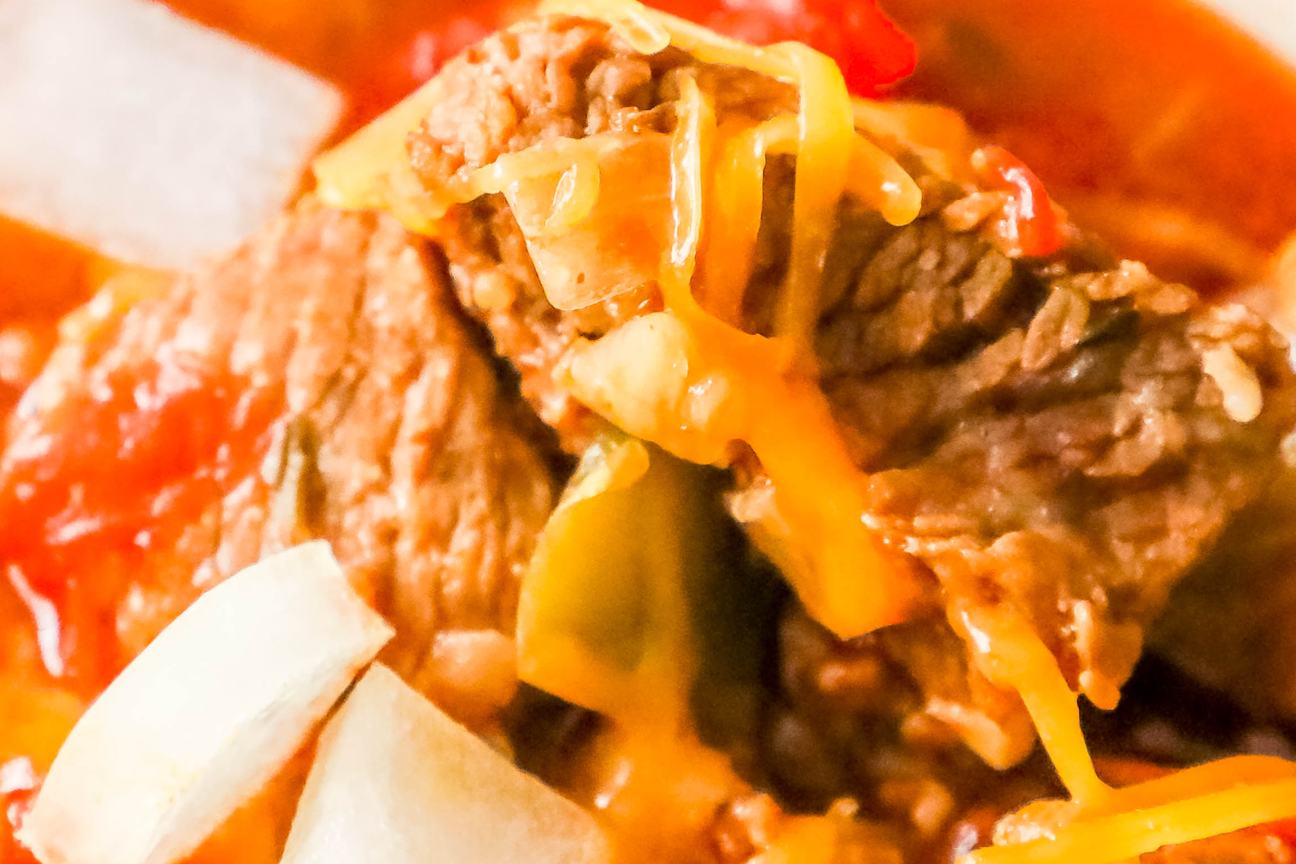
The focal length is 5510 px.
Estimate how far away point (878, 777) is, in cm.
22.3
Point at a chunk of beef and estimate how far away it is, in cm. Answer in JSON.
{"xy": [912, 345], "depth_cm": 21.8}
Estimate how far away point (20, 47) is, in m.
0.24
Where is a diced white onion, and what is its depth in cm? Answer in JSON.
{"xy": [121, 120], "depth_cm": 24.0}
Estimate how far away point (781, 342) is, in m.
0.21
